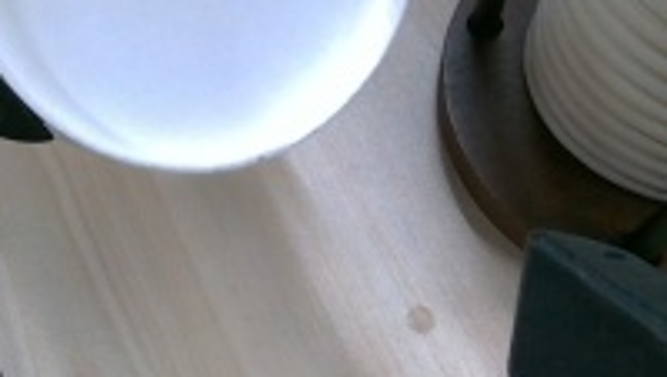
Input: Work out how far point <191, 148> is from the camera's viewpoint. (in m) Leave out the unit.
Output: 0.086
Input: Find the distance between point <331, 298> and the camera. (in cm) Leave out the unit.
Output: 17.5
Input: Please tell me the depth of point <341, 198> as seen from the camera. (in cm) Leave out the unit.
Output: 18.5
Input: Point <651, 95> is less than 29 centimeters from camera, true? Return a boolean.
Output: True
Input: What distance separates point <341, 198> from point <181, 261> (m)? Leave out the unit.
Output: 0.043
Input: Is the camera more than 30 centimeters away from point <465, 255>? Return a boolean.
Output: False
